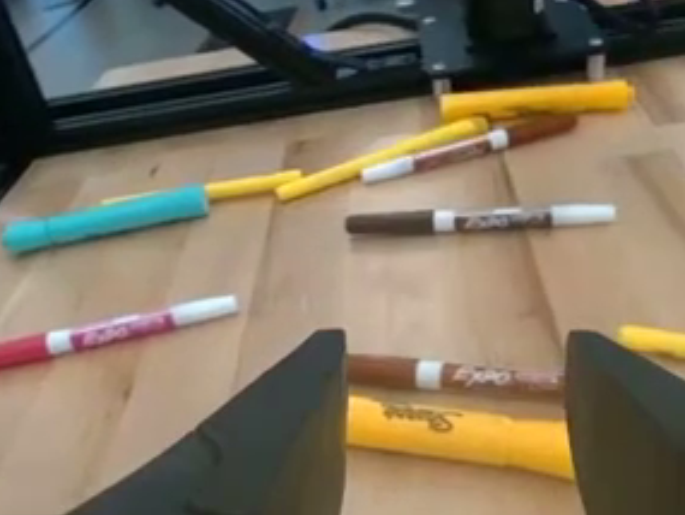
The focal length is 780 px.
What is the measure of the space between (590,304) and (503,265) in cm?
4.9

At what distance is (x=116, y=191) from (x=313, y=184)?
0.142m

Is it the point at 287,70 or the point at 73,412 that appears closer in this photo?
the point at 73,412

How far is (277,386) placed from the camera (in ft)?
0.280

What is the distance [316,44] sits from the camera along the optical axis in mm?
676

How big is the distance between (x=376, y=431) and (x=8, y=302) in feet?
0.795

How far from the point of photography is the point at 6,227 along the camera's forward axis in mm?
469

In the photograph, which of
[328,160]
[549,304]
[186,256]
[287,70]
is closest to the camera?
[549,304]

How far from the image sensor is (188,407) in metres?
0.327

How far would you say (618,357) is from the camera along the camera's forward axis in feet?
0.308

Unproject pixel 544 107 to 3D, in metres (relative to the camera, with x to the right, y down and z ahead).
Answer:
(0.128, -0.095, 0.482)

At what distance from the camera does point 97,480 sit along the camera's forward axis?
0.997ft

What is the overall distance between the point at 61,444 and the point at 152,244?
0.148m

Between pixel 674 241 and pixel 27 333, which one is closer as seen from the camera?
pixel 674 241

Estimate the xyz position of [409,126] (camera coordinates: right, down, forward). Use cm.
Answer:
(4.5, -8.7, 51.2)

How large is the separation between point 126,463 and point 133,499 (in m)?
0.262

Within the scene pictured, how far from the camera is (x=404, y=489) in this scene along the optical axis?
27.0 cm

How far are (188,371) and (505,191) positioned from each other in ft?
0.633

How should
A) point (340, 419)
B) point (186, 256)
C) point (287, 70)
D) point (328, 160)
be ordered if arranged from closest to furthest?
point (340, 419) < point (186, 256) < point (328, 160) < point (287, 70)

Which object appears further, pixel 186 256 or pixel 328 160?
pixel 328 160

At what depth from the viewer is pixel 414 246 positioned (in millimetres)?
393

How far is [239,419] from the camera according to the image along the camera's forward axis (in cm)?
7.7

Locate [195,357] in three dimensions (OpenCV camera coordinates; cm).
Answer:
(-6.5, 4.4, 35.3)
